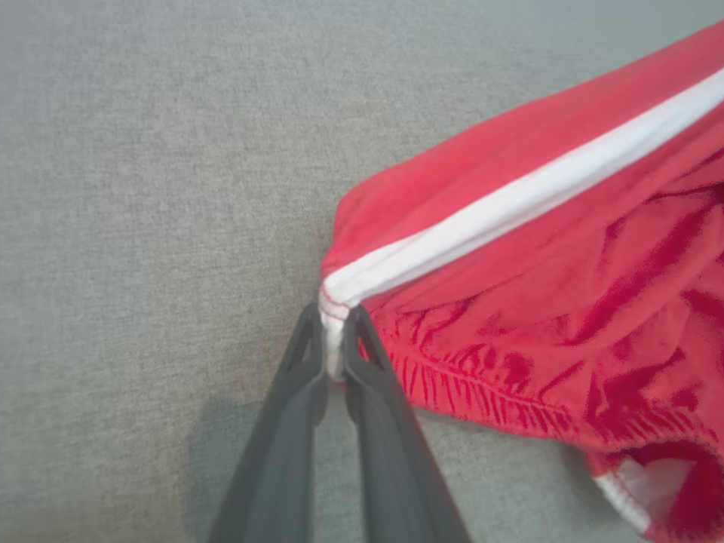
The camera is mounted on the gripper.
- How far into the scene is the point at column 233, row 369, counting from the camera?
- roughly 12 centimetres
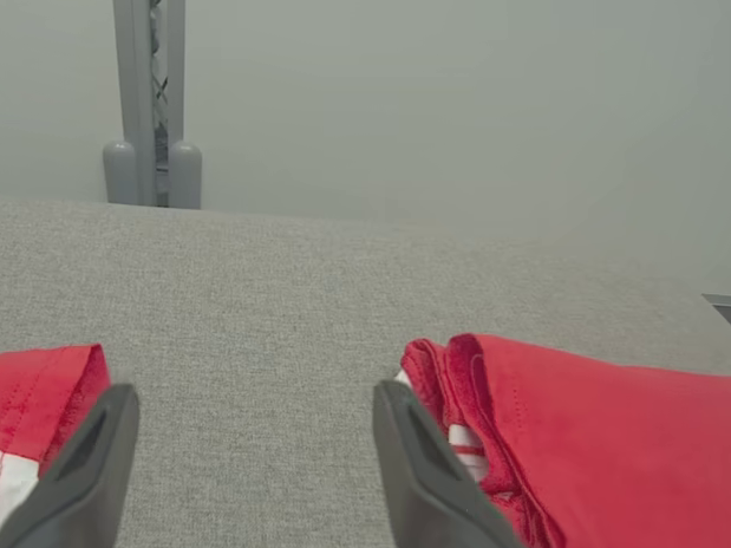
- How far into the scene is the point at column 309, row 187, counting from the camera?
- roughly 75 centimetres
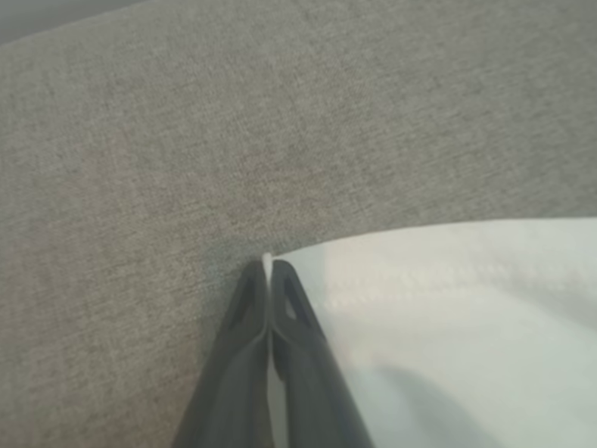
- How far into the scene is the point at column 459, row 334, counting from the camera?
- roughly 10 centimetres
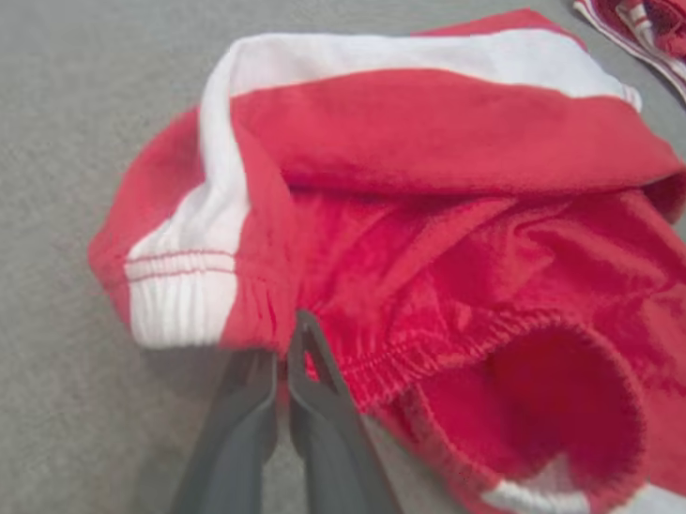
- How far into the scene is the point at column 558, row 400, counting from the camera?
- roughly 14 centimetres
